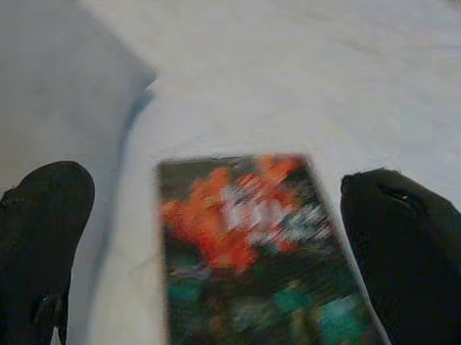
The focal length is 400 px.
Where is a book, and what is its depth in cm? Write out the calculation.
Pixel: (259, 261)
Edges: (165, 280), (352, 270)
Apparent span = √((352 − 165)² + (280 − 270)²) = 187 px
Actual span ≈ 13.4 cm
Distance = focal length × actual span ÷ apparent span = 400 × 13.4 ÷ 187 = 28.7 cm
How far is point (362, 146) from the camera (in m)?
0.400
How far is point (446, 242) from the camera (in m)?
0.067
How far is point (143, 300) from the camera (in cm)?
25.5
